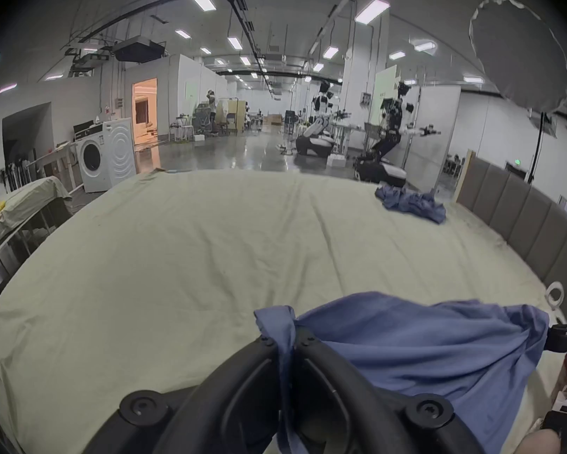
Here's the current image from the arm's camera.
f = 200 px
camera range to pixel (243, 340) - 0.225 m.
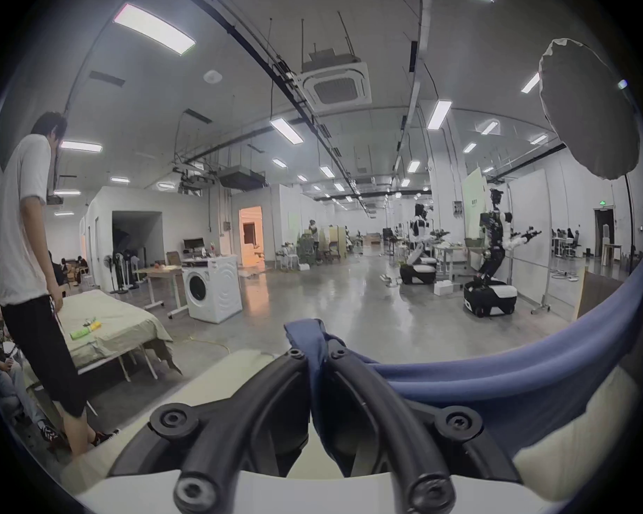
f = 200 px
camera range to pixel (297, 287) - 4.110 m.
